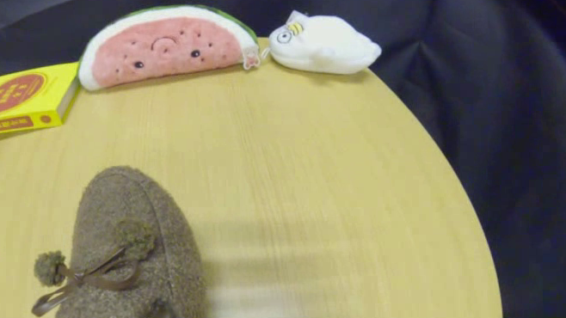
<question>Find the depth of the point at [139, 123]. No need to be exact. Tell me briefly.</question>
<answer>The point at [139, 123] appears at a camera distance of 36cm.</answer>
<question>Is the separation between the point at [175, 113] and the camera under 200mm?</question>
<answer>No</answer>
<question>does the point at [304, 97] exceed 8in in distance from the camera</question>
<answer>Yes</answer>
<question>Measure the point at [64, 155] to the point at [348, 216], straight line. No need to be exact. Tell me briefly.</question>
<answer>The point at [64, 155] and the point at [348, 216] sit about 38cm from each other.</answer>
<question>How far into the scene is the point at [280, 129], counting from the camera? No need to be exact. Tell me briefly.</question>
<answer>Measured from the camera, the point at [280, 129] is 39cm away.</answer>
